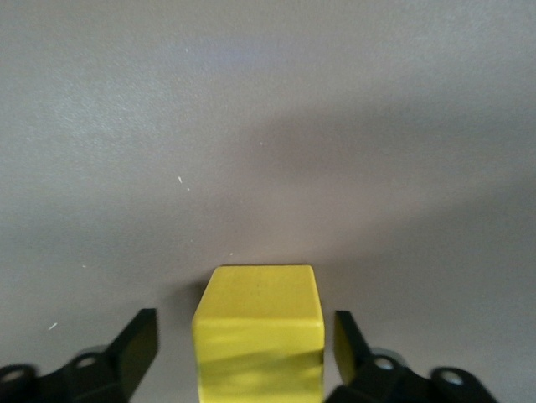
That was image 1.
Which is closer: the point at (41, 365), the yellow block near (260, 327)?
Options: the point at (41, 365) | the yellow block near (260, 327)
the yellow block near (260, 327)
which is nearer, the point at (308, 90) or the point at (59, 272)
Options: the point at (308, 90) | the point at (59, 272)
the point at (308, 90)
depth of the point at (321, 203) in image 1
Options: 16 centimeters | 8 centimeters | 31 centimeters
16 centimeters
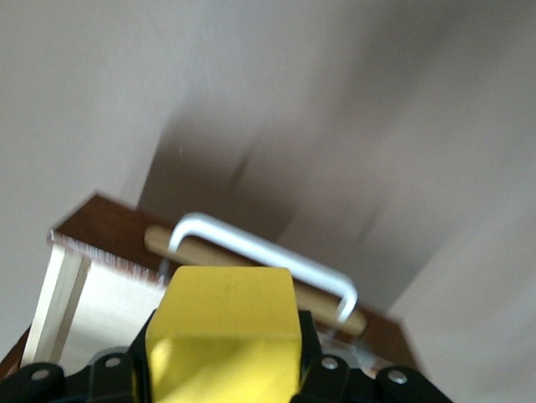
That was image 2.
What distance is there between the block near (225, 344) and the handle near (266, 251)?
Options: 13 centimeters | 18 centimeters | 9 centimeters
18 centimeters
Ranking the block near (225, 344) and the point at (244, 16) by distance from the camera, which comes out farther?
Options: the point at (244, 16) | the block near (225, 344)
the point at (244, 16)
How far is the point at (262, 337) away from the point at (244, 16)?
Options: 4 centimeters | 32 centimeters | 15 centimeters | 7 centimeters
32 centimeters
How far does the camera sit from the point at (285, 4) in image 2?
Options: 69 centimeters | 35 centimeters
35 centimeters
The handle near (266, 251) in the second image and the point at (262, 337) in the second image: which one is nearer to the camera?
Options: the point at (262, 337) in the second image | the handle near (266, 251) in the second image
the point at (262, 337) in the second image
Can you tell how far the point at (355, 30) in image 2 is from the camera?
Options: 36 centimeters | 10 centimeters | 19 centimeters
36 centimeters
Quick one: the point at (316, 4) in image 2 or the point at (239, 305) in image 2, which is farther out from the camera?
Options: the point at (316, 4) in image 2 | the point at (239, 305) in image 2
the point at (316, 4) in image 2
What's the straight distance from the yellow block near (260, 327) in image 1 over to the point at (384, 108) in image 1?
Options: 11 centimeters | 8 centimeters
11 centimeters
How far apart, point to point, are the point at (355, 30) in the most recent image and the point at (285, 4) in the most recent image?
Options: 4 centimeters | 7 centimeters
7 centimeters
